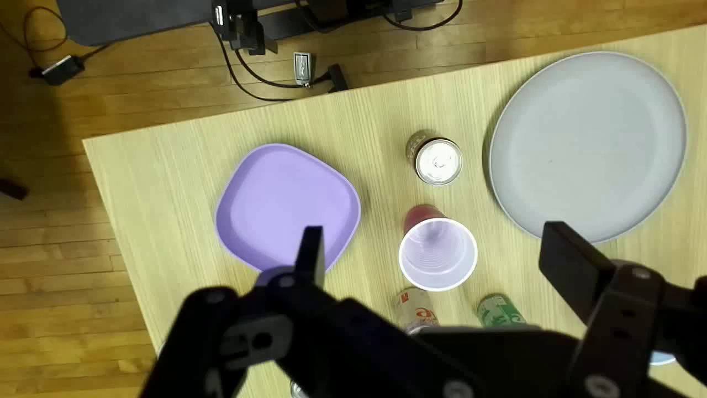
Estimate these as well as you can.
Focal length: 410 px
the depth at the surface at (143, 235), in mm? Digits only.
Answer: 596
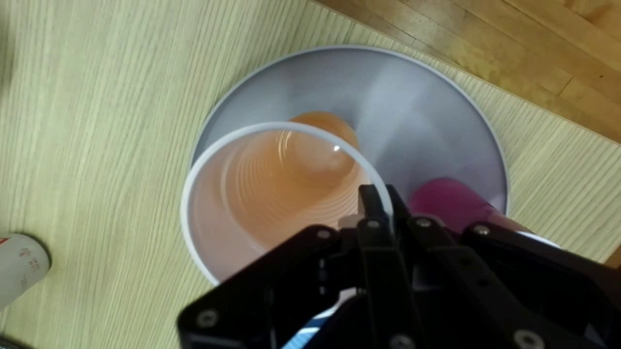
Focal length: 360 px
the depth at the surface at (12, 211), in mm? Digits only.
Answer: 350
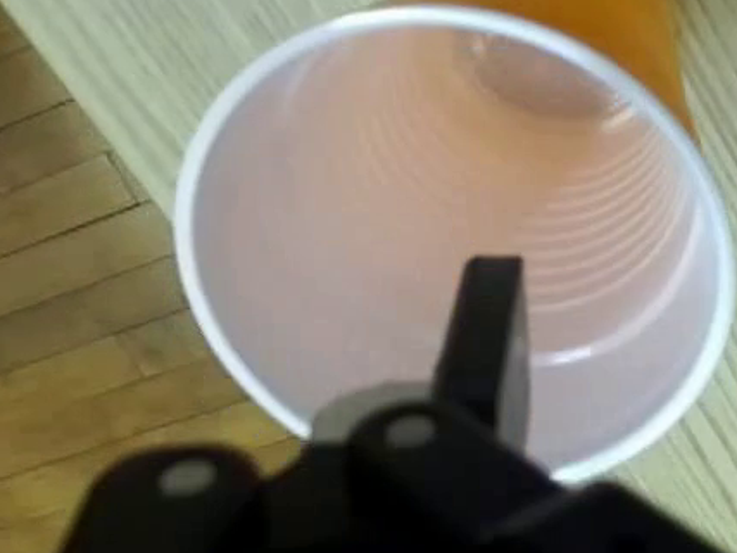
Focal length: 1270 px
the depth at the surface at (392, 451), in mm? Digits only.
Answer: 115
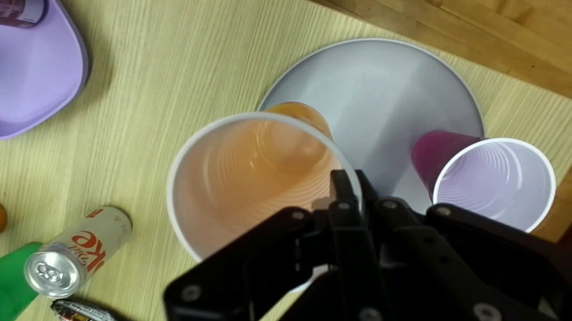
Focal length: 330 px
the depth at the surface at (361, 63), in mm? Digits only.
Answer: 354
